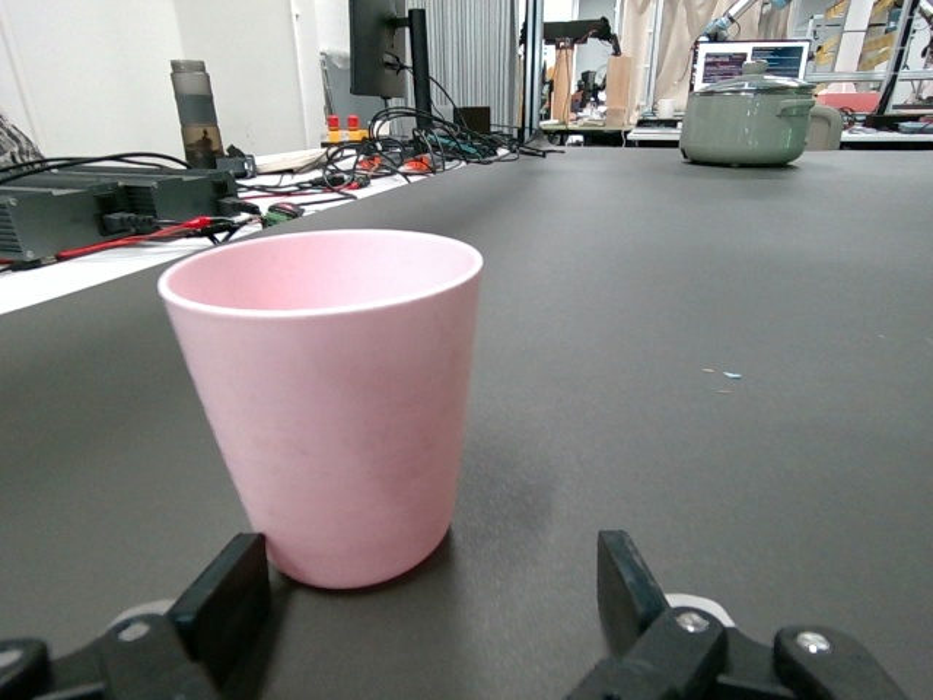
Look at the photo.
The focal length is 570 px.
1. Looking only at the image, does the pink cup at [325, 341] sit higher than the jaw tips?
yes
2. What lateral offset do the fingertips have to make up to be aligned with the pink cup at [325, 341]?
16 millimeters to the left
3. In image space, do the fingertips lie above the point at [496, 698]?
yes
